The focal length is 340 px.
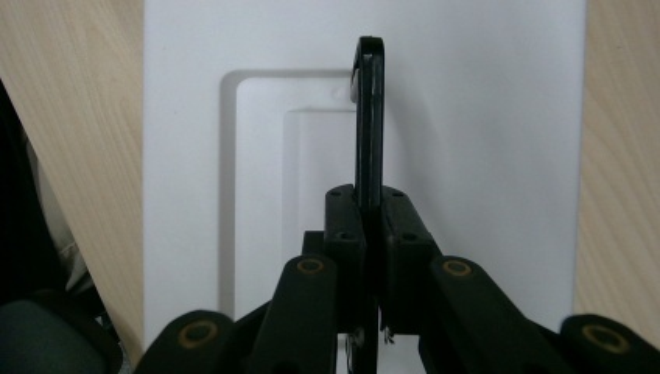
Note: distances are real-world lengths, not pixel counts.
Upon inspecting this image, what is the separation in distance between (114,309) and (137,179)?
0.302 ft

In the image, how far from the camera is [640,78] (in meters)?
0.225

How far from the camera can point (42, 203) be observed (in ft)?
1.021

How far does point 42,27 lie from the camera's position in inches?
8.83

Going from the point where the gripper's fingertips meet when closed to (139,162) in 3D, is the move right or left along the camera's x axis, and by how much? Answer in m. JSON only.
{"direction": "left", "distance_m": 0.138}

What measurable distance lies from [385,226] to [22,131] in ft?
1.235

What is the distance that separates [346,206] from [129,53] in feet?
0.690

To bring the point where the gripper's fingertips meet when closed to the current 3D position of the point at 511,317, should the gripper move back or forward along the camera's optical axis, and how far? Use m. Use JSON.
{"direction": "back", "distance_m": 0.055}

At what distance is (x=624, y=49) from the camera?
0.734 feet

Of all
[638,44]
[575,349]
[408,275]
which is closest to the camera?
[575,349]

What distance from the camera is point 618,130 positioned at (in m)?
0.227

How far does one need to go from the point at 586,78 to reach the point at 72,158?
0.351 m

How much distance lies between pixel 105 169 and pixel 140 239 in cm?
5.3

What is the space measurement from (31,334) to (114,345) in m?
0.045

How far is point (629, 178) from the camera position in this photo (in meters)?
0.228

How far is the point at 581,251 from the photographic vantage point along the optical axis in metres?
0.232

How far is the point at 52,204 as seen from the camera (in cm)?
31.1

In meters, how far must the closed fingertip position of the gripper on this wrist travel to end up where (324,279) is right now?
0.047

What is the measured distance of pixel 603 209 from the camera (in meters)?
0.230

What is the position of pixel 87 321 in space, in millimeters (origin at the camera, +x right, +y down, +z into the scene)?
(-155, 87, 215)

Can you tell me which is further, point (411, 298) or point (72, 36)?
point (72, 36)

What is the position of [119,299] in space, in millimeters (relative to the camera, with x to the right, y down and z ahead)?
(-146, 79, 233)

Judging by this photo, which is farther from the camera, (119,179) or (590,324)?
(119,179)

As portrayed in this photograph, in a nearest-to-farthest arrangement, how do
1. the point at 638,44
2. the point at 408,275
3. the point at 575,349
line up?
the point at 575,349 → the point at 408,275 → the point at 638,44

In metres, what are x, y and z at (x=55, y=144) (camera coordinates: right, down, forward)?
(-0.186, -0.029, 0.228)

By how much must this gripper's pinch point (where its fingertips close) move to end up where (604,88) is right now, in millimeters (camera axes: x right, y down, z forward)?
(176, -73, 113)

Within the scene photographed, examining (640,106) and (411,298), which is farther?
(640,106)
